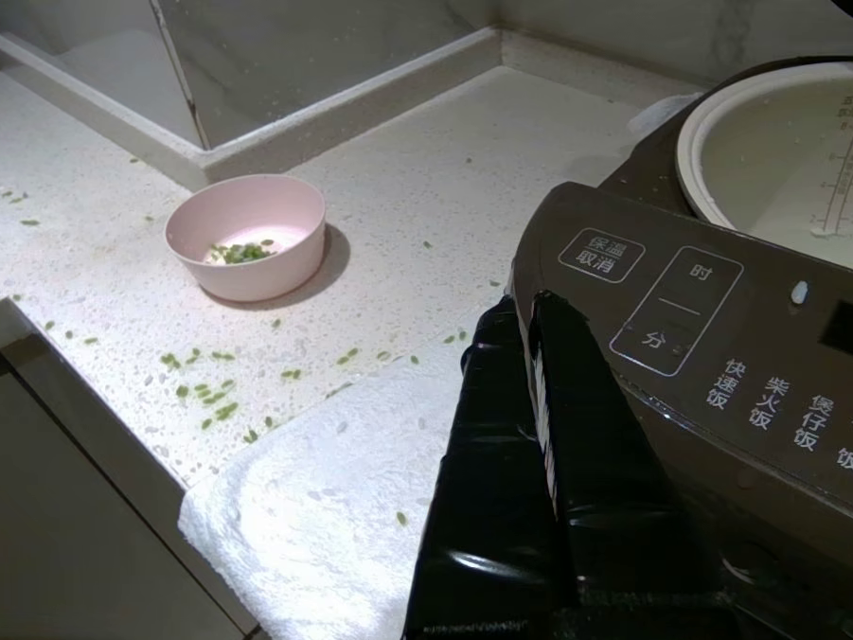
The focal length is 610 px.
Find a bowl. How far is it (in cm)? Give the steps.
Position in the image: (254, 209)
Edge pixels: (165, 238), (324, 238)
Size in the image = 324 - 165 = 159 px
Physical size ≈ 11.9 cm
Distance from the camera = focal length × physical size / size in the image = 610 × 11.9 / 159 = 45.7 cm
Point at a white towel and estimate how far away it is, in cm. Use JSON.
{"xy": [292, 526], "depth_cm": 32.5}
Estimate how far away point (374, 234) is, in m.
0.515
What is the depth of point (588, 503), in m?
0.079
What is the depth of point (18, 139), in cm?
63.8
